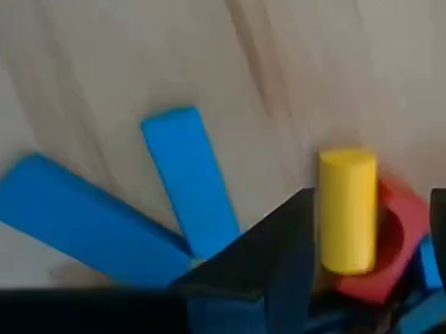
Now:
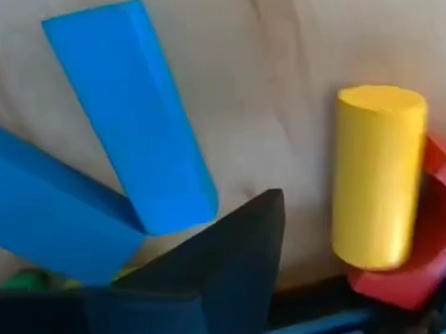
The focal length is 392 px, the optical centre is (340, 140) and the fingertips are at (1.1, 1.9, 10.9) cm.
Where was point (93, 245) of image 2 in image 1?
[160, 268]
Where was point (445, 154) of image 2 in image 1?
[393, 192]
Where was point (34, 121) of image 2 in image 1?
[122, 182]
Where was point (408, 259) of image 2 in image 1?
[373, 267]
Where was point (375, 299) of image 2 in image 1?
[354, 298]
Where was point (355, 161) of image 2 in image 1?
[333, 199]
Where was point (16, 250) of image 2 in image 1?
[105, 270]
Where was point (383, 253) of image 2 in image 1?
[357, 262]
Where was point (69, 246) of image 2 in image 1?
[144, 269]
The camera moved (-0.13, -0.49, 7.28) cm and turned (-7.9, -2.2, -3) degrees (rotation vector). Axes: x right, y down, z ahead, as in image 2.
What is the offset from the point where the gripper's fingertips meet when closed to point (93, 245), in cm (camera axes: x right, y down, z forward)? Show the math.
Match in image 1: (160, 268)
Lens distortion: small
Corrected for the turn = (160, 268) rotated by (7.9, 2.2, 3) degrees = (179, 200)
Parallax in x = 179 − 93 = 86 px
Pixels from centre = 179 − 340 = -161 px
Depth = (focal length × move right − pixels from centre × move ahead) ÷ parallax = (392 × (-0.13) − (-161) × 7.28) ÷ 86 = (-50.96 − (-1172.08)) ÷ 86 = 1121.12 ÷ 86 = 13.0 cm
Right of the camera = (x − centre x) × depth ÷ focal length = (93 − 340) × 13.0 ÷ 392 = -8.2 cm
Down from the camera = (y − centre y) × depth ÷ focal length = (245 − 140) × 13.0 ÷ 392 = 3.5 cm
From the fingertips = (right, down, depth) − fingertips = (-8.2, 3.5, 13.0) − (1.1, 1.9, 10.9) = (-9.3, 1.6, 2.1) cm
Is that point where the fingertips would close? no
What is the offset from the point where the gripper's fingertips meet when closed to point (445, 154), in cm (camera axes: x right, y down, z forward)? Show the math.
Match in image 1: (393, 192)
Lens distortion: small
Corrected for the turn = (393, 192) rotated by (7.9, 2.2, 3) degrees = (406, 141)
Parallax in x = 406 − 445 = -39 px
Pixels from centre = 406 − 340 = 66 px
Depth = (focal length × move right − pixels from centre × move ahead) ÷ parallax = (392 × (-0.13) − 66 × 7.28) ÷ (-39) = (-50.96 − 480.48) ÷ (-39) = -531.44 ÷ (-39) = 13.6 cm
Right of the camera = (x − centre x) × depth ÷ focal length = (445 − 340) × 13.6 ÷ 392 = 3.6 cm
Down from the camera = (y − centre y) × depth ÷ focal length = (154 − 140) × 13.6 ÷ 392 = 0.5 cm
From the fingertips = (right, down, depth) − fingertips = (3.6, 0.5, 13.6) − (1.1, 1.9, 10.9) = (2.5, -1.4, 2.7) cm
Is that point where the fingertips would close? no
